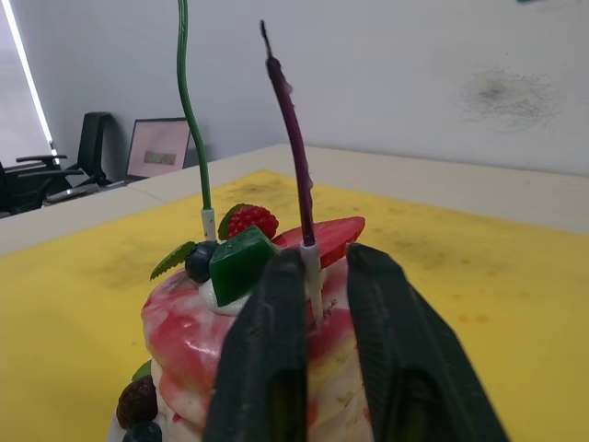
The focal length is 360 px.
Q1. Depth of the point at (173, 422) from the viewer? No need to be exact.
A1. 12cm

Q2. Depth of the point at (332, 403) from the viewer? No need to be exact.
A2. 11cm

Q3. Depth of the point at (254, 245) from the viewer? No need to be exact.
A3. 11cm

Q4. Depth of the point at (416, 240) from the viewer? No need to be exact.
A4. 31cm

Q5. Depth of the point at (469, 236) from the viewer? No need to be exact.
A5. 31cm

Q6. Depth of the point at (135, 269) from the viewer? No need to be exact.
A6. 30cm

